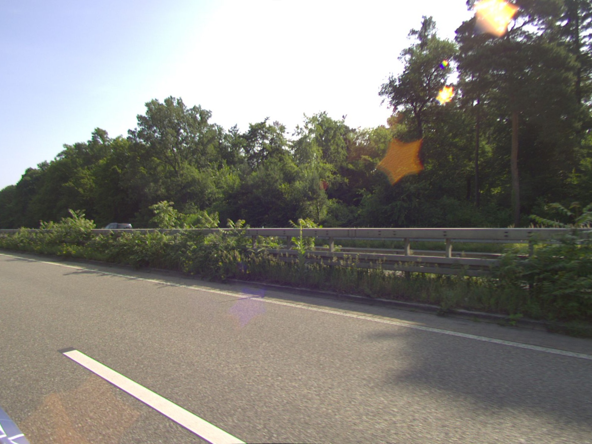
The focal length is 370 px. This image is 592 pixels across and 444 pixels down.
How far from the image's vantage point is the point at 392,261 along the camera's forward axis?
7.43 metres

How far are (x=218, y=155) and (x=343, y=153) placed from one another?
23927 millimetres

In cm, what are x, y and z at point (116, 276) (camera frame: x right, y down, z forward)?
(-539, 159, 1085)

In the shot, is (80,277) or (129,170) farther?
(129,170)

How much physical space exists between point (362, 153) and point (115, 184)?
4538 cm

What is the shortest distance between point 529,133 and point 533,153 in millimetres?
1904

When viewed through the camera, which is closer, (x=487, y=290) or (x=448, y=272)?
(x=487, y=290)

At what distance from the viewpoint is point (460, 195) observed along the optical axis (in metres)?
32.8

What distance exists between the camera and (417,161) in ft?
111

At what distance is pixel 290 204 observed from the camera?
40321 millimetres

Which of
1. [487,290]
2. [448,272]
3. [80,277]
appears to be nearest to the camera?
[487,290]

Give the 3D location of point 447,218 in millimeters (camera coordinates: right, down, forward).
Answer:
(12568, -323, 31232)

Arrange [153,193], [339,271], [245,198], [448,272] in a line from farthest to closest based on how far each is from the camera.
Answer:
[153,193] > [245,198] > [339,271] > [448,272]

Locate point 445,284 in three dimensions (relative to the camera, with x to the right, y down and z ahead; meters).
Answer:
(2.62, 1.06, 6.61)

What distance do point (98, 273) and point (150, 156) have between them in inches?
1948

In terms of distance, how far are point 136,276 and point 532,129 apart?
3711 centimetres

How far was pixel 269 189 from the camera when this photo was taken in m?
41.6

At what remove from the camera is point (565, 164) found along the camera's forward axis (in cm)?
3370

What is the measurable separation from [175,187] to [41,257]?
150ft

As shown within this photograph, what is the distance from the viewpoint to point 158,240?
1320 cm

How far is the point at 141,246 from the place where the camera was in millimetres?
12999

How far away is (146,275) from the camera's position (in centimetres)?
1114

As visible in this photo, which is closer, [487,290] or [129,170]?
[487,290]
